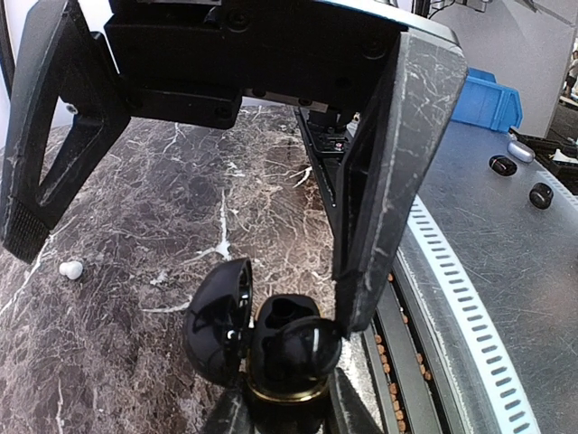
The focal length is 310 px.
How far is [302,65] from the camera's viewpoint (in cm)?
9.3

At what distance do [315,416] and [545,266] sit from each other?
36.9cm

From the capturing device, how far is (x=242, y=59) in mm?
95

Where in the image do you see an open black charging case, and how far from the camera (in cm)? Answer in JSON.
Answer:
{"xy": [287, 363], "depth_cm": 6.5}

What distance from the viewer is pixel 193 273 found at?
0.900 feet

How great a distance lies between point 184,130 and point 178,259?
1.027ft

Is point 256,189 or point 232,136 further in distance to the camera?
point 232,136

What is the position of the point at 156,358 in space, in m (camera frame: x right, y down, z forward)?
(-0.095, 0.107, 0.207)

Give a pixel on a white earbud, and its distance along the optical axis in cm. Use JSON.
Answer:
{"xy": [71, 269], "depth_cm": 25.6}

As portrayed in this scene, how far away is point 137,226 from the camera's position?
32.2cm

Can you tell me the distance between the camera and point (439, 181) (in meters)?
0.403

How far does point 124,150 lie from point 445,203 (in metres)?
0.497

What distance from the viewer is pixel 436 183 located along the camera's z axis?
396 millimetres

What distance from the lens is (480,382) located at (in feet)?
0.604

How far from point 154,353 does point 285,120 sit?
0.460 m

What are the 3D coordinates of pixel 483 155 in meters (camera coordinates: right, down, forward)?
(0.372, -0.115, 0.480)

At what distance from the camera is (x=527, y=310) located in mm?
230

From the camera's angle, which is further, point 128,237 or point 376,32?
point 128,237

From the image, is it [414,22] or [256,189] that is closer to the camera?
[414,22]
